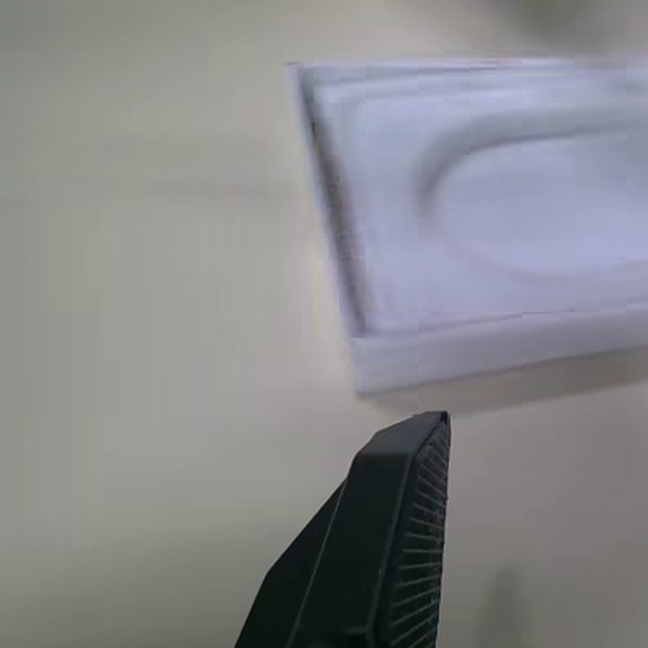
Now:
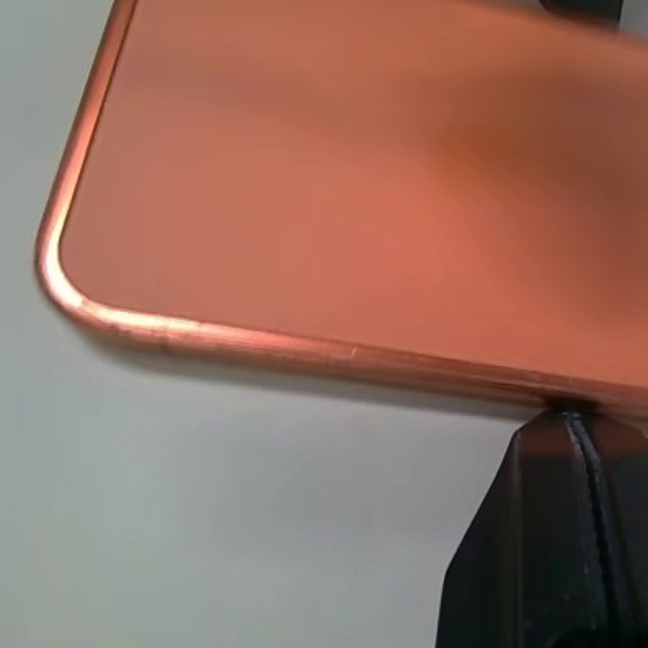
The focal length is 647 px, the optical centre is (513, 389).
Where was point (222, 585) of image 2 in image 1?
[287, 63]
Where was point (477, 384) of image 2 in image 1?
out of view
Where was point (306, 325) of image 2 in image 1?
out of view
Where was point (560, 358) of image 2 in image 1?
out of view
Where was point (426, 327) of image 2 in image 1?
out of view
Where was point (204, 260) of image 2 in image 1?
out of view
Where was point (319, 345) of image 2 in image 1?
out of view
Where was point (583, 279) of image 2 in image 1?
out of view
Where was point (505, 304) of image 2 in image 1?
out of view
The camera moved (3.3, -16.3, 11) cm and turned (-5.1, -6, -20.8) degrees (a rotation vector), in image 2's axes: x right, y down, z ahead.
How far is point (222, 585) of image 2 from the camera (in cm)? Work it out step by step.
Match in image 1: (287, 63)
Lens distortion: small
Without the rotation = (287, 63) rotated by (5.1, 6, 20.8) degrees = (493, -54)
Disparity in y = -54 - 585 = -639 px
Pixels from centre = -54 - 389 = -443 px
Depth = (focal length * move down - pixels from centre * move ahead) / disparity = (647 * (-16.3) - (-443) * 11) / (-639) = (-10546.1 - (-4873)) / (-639) = -5673.1 / (-639) = 8.9 cm
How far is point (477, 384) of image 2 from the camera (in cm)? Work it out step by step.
Match in image 1: out of view, so can't triangulate
Depth ~ 9.1 cm
